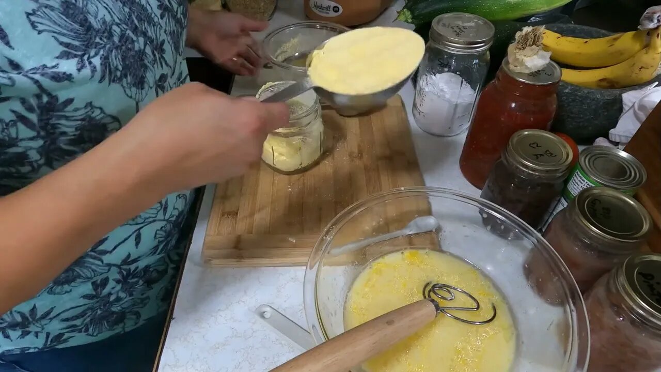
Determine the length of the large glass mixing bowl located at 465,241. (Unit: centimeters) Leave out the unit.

26.5

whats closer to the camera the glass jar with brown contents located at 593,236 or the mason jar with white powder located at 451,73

glass jar with brown contents

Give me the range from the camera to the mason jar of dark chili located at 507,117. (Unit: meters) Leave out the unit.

0.580

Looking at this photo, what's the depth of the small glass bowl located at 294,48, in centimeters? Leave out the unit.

76.7

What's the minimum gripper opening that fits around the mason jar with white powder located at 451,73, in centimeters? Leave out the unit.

7.9

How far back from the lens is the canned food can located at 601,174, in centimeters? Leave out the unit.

50.7

